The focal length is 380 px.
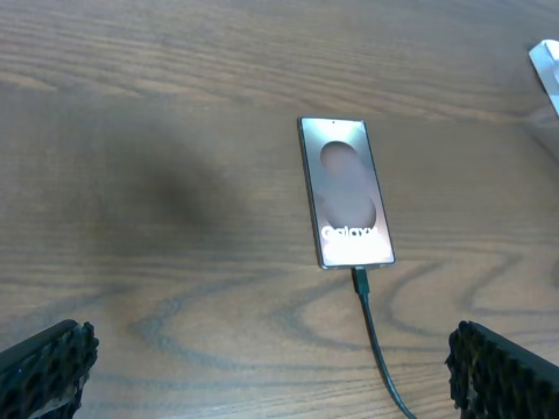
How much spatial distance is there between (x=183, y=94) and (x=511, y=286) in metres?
0.399

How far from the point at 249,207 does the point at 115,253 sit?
4.72 inches

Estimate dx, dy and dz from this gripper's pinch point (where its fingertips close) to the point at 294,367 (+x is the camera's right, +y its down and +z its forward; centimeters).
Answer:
(1.4, 9.4, 21.2)

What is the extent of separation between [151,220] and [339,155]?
19.9cm

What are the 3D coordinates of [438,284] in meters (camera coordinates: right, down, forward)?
(0.159, 0.075, 0.380)

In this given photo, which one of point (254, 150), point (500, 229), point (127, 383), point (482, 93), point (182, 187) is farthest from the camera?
point (482, 93)

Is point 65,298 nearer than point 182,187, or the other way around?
point 65,298

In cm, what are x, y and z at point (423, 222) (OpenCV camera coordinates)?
(15.2, 1.4, 40.4)

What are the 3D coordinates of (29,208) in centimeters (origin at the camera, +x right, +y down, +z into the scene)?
(-19.5, 0.0, 28.9)

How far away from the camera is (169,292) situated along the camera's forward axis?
298 mm

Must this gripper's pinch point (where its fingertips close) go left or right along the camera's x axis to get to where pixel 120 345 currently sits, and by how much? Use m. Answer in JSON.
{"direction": "left", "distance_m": 0.114}

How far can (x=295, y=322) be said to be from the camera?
0.320 m

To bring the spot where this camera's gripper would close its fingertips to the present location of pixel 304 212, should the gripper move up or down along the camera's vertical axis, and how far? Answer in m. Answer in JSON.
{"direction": "up", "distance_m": 0.031}

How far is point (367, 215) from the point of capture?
0.380 metres

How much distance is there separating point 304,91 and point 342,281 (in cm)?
21.3

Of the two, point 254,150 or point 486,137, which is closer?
point 254,150

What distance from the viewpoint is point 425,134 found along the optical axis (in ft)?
1.497

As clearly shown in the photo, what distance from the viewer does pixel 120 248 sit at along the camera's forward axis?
299 mm

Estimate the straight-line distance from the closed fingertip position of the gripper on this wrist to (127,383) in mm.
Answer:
220

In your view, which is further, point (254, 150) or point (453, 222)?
point (453, 222)

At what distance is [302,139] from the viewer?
0.390 meters

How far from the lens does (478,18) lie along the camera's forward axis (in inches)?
23.40

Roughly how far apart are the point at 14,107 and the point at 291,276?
27.9 cm

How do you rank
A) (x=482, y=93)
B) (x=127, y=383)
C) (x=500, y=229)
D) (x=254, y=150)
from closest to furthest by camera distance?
(x=127, y=383), (x=254, y=150), (x=500, y=229), (x=482, y=93)

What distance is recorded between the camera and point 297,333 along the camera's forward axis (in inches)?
12.52

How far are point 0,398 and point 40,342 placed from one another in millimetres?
14

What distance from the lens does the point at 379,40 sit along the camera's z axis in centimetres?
49.8
